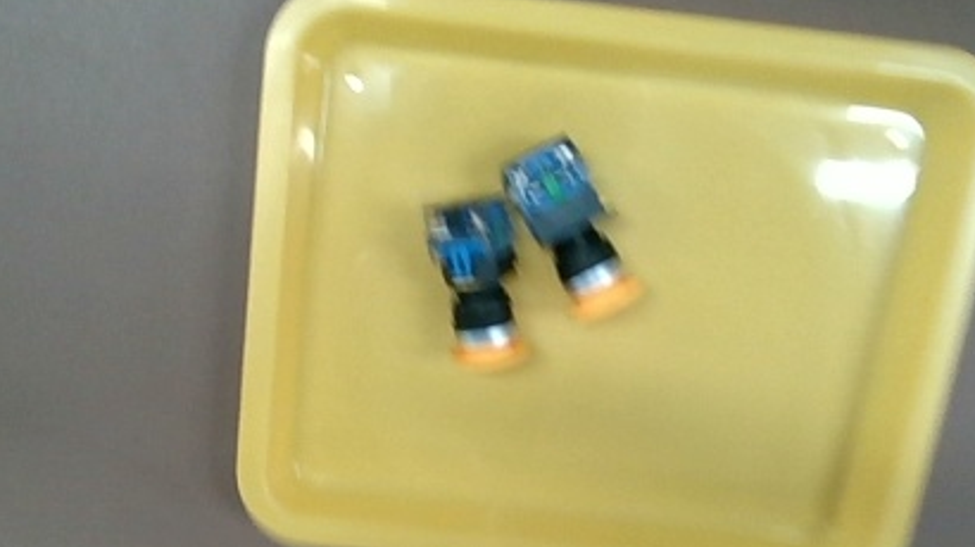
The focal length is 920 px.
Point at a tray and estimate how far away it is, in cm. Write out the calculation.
Pixel: (743, 436)
Endpoints: (249, 252), (965, 338)
Size in the image = sqrt((965 - 249)**2 + (338 - 252)**2) = 721 px
True size ~ 33.8 cm
Distance from the camera = focal length * true size / size in the image = 920 * 33.8 / 721 = 43.1 cm
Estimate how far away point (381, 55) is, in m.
0.433
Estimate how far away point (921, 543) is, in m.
0.479
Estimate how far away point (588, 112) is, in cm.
43.7
